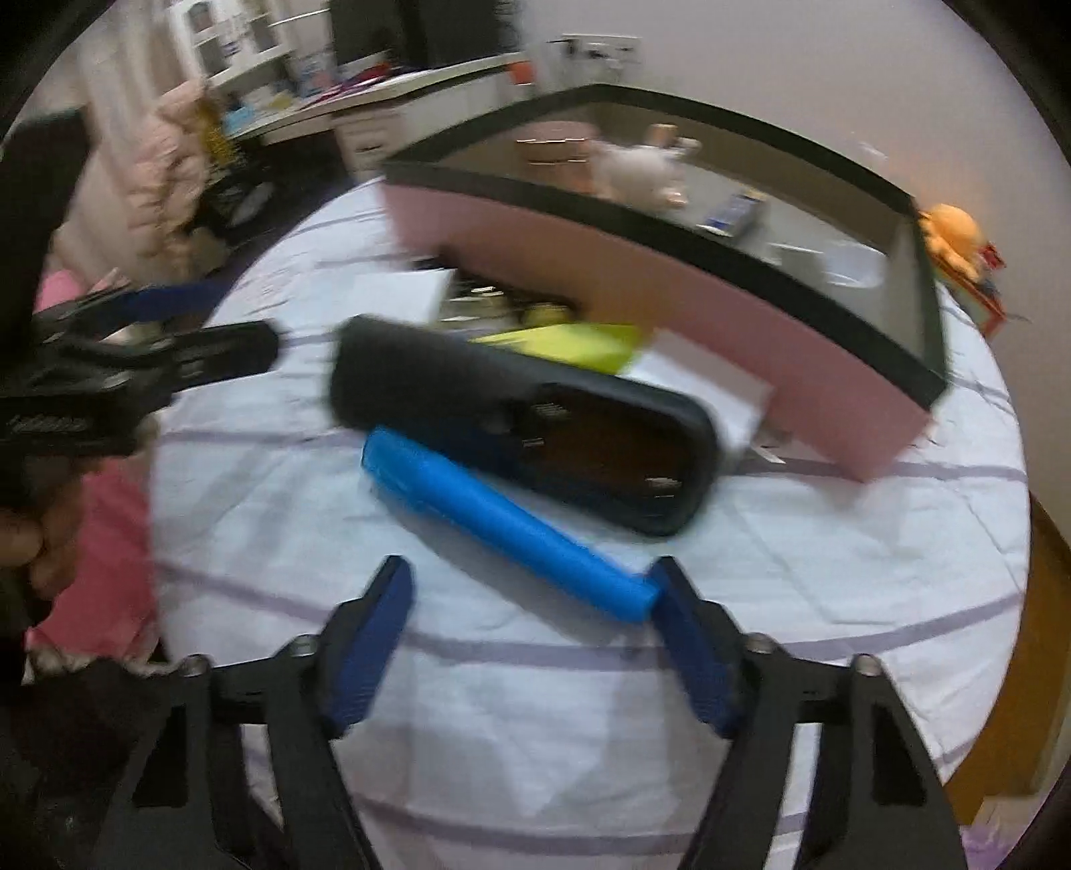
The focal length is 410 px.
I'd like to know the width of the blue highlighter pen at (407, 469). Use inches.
0.5 in.
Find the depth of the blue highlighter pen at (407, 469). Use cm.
12.6 cm.
